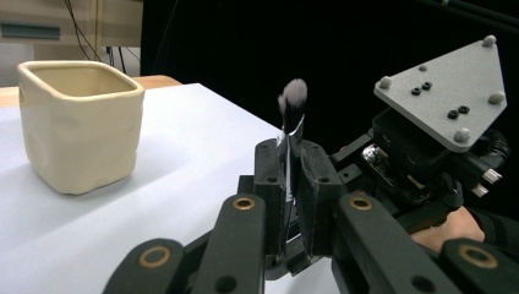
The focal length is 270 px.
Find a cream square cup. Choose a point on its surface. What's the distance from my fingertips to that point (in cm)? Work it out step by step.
Where the fingertips would meet: pixel (282, 164), depth ≈ 11.4 cm
Cream square cup: pixel (78, 126), depth ≈ 21.8 cm
Ahead = object depth - fingertip depth = 21.8 - 11.4 = 10.4 cm
Right of the fingertips ≈ -15.9 cm
Down from the fingertips ≈ -2.4 cm
Straight-line distance = √(ahead² + right² + down²) = √(10.4² + (-15.9)² + (-2.4)²) = 19.2 cm
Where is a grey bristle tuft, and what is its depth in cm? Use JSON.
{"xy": [294, 97], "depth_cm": 8.1}
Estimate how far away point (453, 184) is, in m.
0.156
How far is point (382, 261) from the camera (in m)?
0.052
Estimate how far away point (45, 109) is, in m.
0.210
